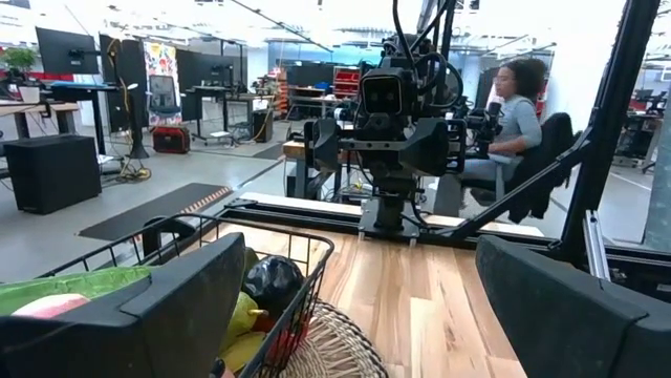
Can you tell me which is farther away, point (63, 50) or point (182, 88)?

point (182, 88)

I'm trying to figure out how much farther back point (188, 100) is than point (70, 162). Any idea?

approx. 2.40 m

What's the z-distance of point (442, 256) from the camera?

approx. 0.65 m

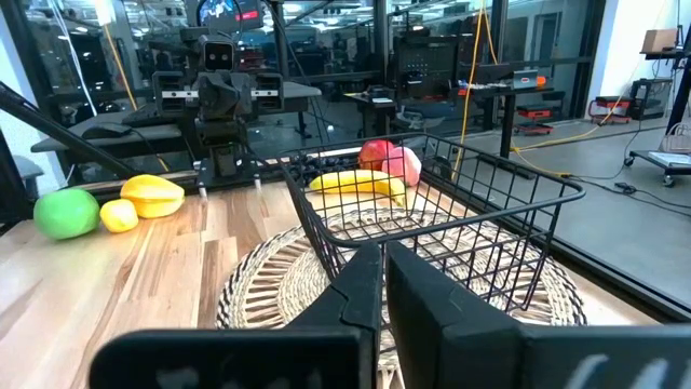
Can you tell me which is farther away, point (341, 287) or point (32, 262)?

point (32, 262)

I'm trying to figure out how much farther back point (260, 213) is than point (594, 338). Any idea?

approx. 0.55 m

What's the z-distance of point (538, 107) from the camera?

approx. 4.54 m

